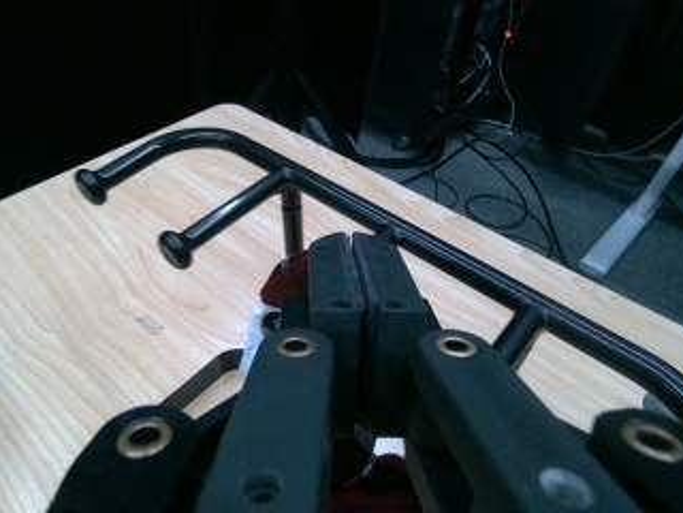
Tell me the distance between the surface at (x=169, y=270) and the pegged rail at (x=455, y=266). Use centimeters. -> 30.2 centimeters
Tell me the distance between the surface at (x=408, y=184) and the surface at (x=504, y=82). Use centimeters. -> 58.4 centimeters
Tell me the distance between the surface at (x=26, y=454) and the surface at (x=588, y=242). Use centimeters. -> 149.9 centimeters
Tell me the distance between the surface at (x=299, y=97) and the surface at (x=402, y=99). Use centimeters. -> 32.9 centimeters
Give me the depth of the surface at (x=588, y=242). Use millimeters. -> 1435 millimeters
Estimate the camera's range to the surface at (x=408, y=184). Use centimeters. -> 157.9 centimeters
